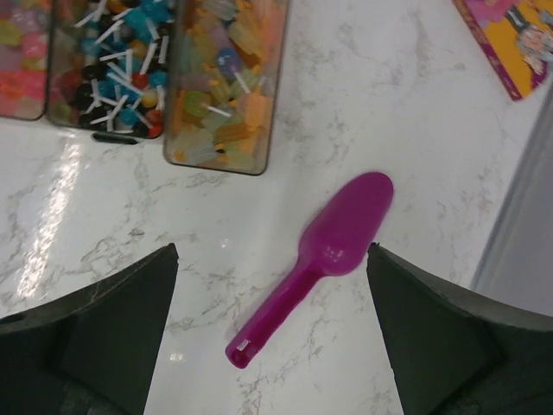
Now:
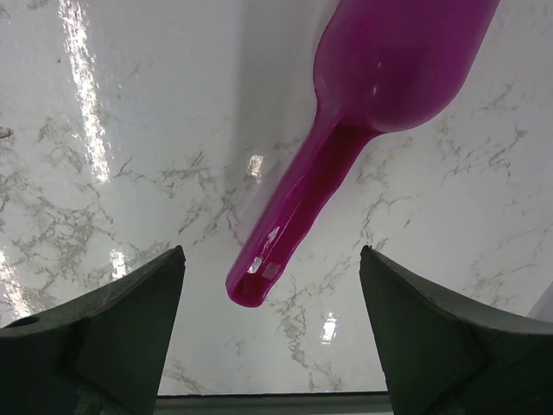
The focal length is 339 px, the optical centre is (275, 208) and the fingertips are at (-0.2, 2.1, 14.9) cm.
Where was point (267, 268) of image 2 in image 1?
[250, 348]
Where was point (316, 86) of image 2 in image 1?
[299, 249]
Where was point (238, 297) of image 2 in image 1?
[233, 359]
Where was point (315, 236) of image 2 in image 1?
[280, 335]
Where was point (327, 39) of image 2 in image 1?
[309, 230]
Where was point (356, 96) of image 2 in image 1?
[318, 256]
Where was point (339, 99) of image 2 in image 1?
[310, 256]
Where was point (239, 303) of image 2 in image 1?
[233, 363]
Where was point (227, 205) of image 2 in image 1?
[237, 302]
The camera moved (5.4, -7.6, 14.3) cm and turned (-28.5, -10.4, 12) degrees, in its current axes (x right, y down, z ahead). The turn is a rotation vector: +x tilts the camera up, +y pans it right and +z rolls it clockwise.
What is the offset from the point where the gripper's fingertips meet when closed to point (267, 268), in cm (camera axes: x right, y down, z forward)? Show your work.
Match in image 1: (250, 348)
Lens distortion: small
With the camera's turn undone = (250, 348) rotated by (28.5, 10.4, -12) degrees = (323, 169)
Disparity in y = 169 - 268 = -99 px
Pixels from centre = 169 - 208 = -39 px
Depth = (focal length * move down - pixels from centre * move ahead) / disparity = (339 * (-7.6) - (-39) * 14.3) / (-99) = (-2576.4 - (-557.7)) / (-99) = -2018.7 / (-99) = 20.4 cm
Right of the camera = (x - centre x) * depth / focal length = (267 - 275) * 20.4 / 339 = -0.5 cm
Down from the camera = (y - centre y) * depth / focal length = (268 - 208) * 20.4 / 339 = 3.6 cm
From the fingertips = (right, down, depth) - fingertips = (-0.5, 3.6, 20.4) - (-0.2, 2.1, 14.9) = (-0.3, 1.5, 5.5) cm
Between the fingers? no
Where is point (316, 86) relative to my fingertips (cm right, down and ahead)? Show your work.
Match in image 1: (299, 249)
Lens distortion: small
With the camera's turn undone = (299, 249) rotated by (28.5, 10.4, -12) degrees = (357, 59)
Disparity in x = 357 - 316 = 41 px
Pixels from centre = 357 - 275 = 82 px
Depth = (focal length * move right - pixels from centre * move ahead) / disparity = (339 * 5.4 - 82 * 14.3) / 41 = (1830.6 - 1172.6) / 41 = 658 / 41 = 16.0 cm
Right of the camera = (x - centre x) * depth / focal length = (316 - 275) * 16.0 / 339 = 1.9 cm
Down from the camera = (y - centre y) * depth / focal length = (86 - 208) * 16.0 / 339 = -5.8 cm
From the fingertips = (right, down, depth) - fingertips = (1.9, -5.8, 16.0) - (-0.2, 2.1, 14.9) = (2.1, -7.9, 1.1) cm
Between the fingers? no
